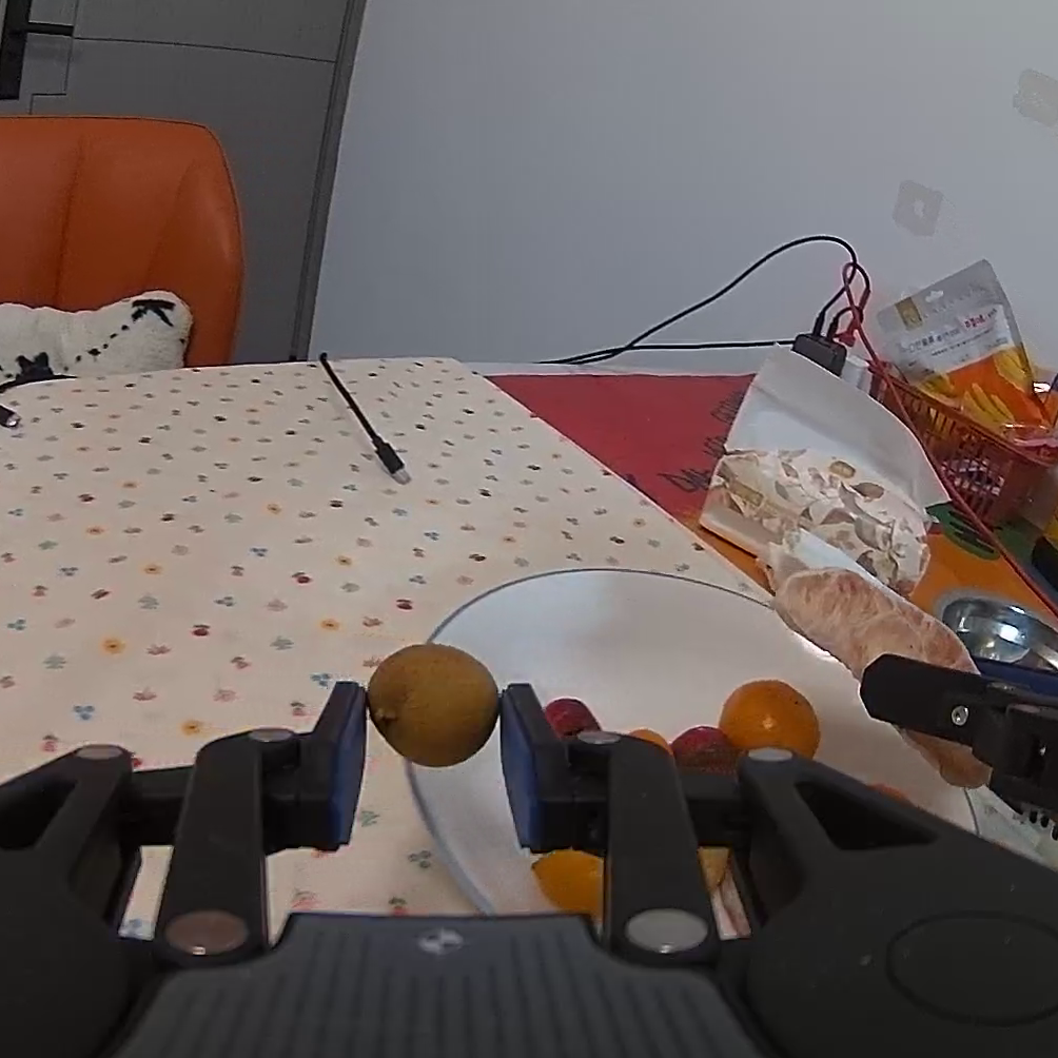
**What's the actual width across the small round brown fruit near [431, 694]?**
0.026 m.

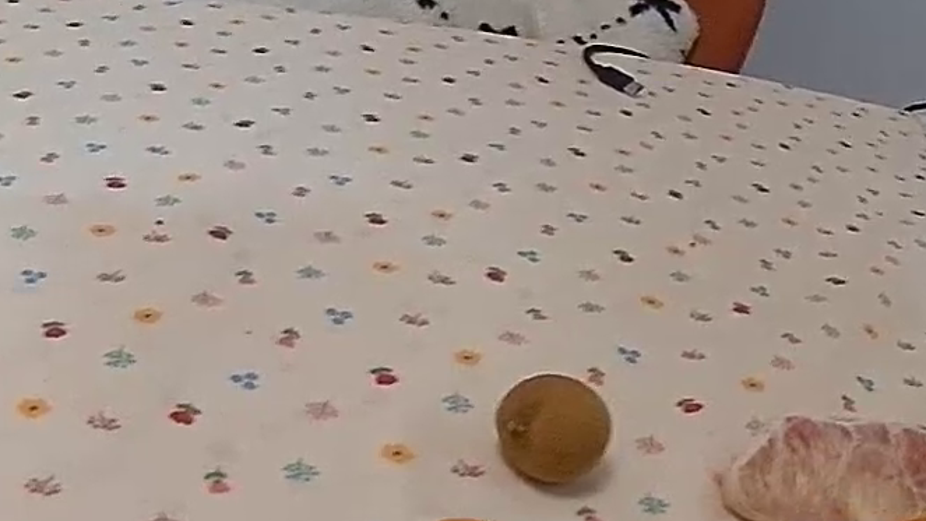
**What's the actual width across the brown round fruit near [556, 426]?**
0.028 m.

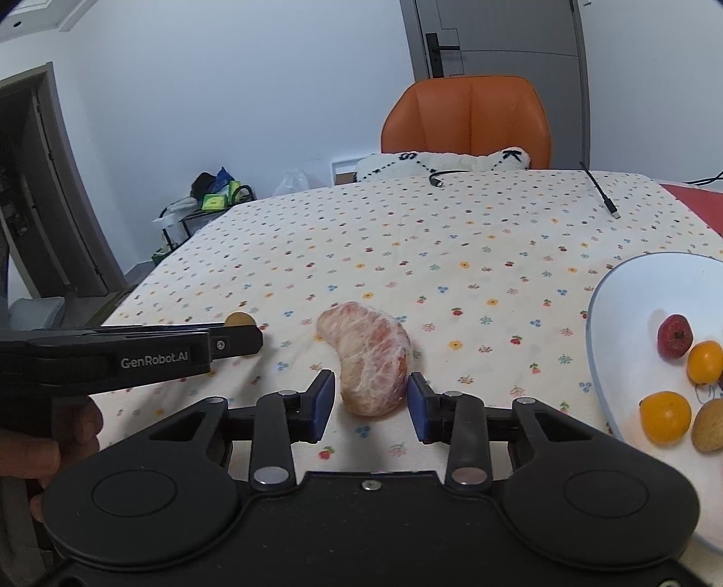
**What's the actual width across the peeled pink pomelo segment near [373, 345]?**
0.034 m.

